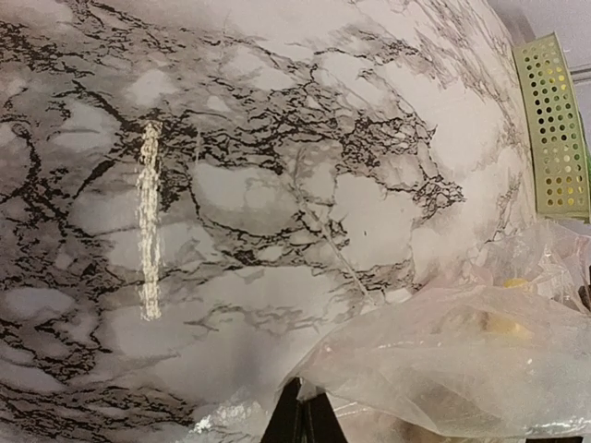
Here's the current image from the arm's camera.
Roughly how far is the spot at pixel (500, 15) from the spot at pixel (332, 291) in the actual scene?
Looks like 0.541 meters.

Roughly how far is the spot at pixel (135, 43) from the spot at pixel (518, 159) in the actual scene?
Looks like 0.388 meters.

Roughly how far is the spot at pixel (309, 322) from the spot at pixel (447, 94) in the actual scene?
Looks like 0.183 meters.

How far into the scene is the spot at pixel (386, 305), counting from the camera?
Its depth is about 0.147 meters.

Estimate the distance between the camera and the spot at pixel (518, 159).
Close to 0.306 meters.

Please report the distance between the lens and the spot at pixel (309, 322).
Depth: 0.117 meters.

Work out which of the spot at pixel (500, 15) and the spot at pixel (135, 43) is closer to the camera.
The spot at pixel (135, 43), by the look of it.

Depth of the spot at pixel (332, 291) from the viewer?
Close to 0.124 meters.

